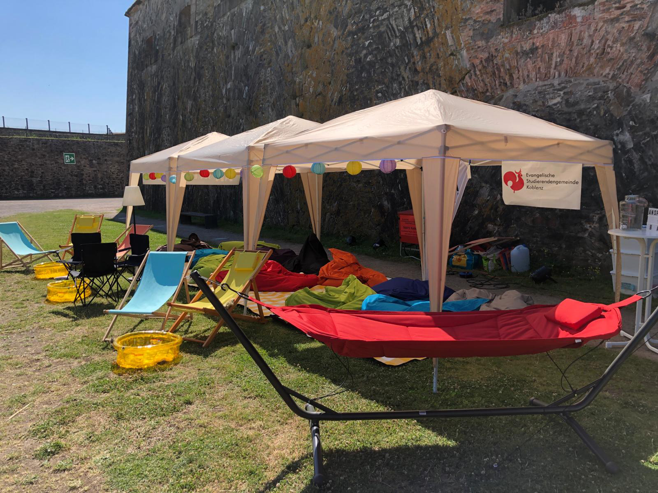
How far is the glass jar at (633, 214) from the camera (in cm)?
428.9
